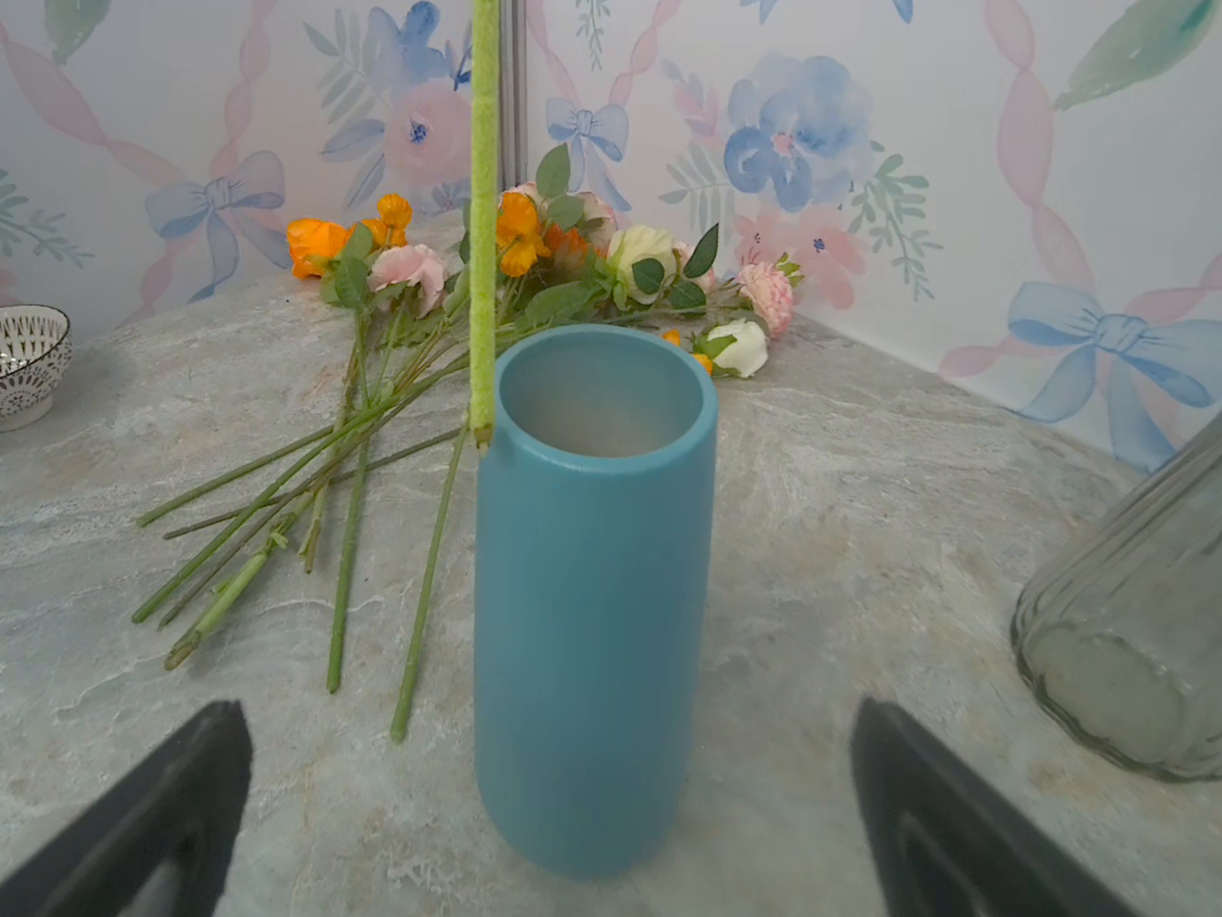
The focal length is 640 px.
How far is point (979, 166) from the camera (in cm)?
51.7
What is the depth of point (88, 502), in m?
0.445
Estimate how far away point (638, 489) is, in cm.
17.1
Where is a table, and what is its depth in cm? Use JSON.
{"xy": [873, 541], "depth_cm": 42.6}
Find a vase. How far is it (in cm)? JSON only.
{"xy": [591, 642], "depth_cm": 19.9}
